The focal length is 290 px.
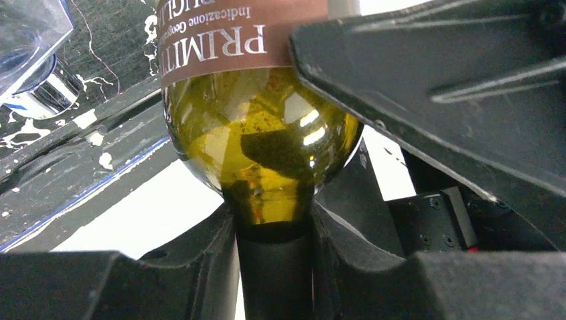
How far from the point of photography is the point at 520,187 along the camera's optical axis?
0.220 ft

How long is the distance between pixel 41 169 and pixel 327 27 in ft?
0.94

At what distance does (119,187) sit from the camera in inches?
13.62

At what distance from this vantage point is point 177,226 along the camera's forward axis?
0.57m

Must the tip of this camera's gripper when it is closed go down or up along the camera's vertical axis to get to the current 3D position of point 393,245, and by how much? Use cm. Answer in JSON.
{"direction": "down", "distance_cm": 2.9}

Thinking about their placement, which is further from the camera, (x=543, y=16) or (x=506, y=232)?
(x=506, y=232)

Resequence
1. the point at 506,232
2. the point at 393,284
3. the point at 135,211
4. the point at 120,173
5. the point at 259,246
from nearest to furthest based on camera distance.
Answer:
the point at 393,284
the point at 259,246
the point at 506,232
the point at 120,173
the point at 135,211

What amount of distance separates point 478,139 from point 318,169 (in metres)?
0.04

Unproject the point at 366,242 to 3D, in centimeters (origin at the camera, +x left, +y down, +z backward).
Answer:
(-2.6, 2.3, -8.4)

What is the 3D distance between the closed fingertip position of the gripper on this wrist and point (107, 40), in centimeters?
17.5

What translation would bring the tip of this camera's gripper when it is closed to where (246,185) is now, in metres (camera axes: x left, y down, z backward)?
(0.007, -0.011, 0.063)

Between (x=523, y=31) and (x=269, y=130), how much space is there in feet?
0.24

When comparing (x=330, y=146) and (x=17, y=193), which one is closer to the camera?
(x=330, y=146)

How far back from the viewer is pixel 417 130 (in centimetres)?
6.7

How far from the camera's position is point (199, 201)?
1.831 feet

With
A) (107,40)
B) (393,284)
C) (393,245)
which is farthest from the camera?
(107,40)

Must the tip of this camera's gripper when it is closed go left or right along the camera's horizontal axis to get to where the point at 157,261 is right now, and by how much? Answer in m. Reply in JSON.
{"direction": "left", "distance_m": 0.025}

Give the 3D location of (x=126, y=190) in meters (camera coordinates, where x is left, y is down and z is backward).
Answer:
(0.190, 0.035, -0.360)

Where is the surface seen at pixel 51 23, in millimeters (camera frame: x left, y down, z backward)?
(89, -55, -112)

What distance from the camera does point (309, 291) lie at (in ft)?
0.34

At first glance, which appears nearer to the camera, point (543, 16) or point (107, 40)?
point (543, 16)

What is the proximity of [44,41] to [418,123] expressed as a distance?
138 mm

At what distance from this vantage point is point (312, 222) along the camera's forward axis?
0.11 metres

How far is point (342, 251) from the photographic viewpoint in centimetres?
7.3

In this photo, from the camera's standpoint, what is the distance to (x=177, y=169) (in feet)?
1.40

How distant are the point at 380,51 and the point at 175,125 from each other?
0.198 ft
